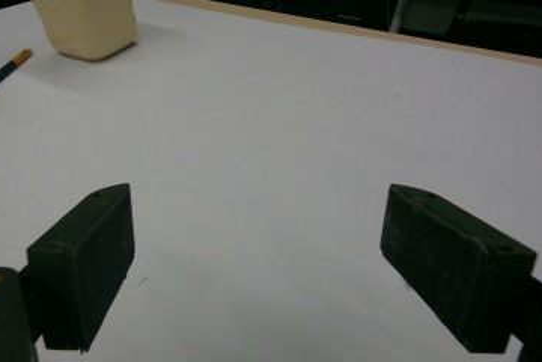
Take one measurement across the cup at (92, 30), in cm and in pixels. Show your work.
True size ≈ 9.5 cm
Edge pixels: (45, 30), (136, 30)
Size in the image = 136 - 45 = 91 px
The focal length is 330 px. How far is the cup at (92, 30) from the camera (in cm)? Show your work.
Distance from the camera = focal length × true size / size in the image = 330 × 9.5 / 91 = 34.5 cm
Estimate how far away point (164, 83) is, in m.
0.327
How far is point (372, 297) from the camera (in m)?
0.159
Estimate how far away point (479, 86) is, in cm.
30.4
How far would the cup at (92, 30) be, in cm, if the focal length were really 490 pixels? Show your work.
Distance from the camera = focal length × true size / size in the image = 490 × 9.5 / 91 = 51.2 cm
